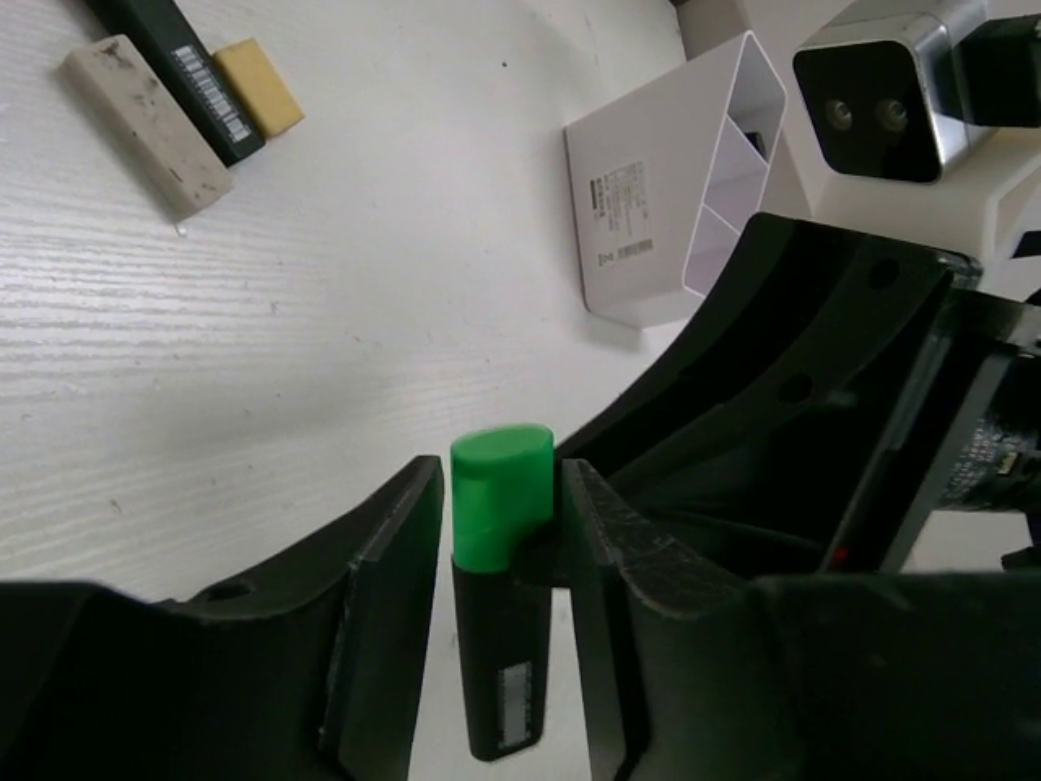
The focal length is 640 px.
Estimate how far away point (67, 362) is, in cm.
18.2
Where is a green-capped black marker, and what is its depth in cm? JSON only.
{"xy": [500, 464], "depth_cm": 14.5}
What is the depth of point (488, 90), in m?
0.386
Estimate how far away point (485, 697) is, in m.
0.171
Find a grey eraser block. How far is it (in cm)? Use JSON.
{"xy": [109, 72], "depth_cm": 19.5}
